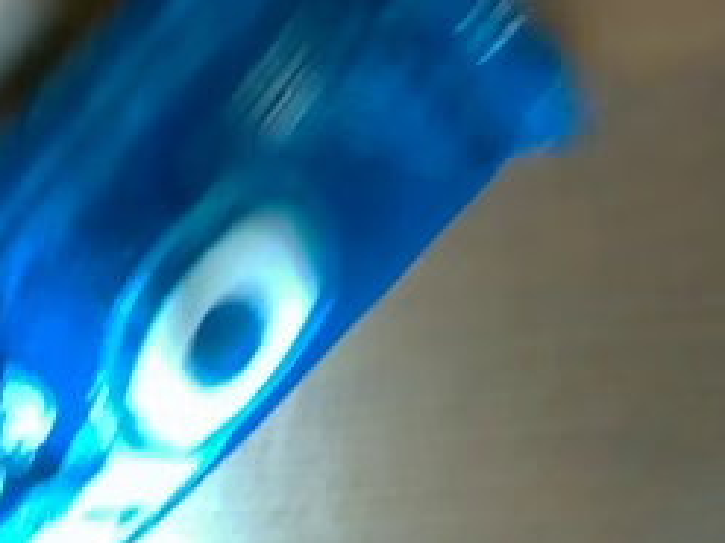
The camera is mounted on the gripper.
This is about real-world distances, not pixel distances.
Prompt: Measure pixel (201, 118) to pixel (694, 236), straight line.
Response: 8.7 centimetres

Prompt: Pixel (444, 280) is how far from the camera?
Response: 15.8 centimetres

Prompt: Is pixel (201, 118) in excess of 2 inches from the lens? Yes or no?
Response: yes

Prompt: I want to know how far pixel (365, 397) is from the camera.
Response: 16.4 centimetres

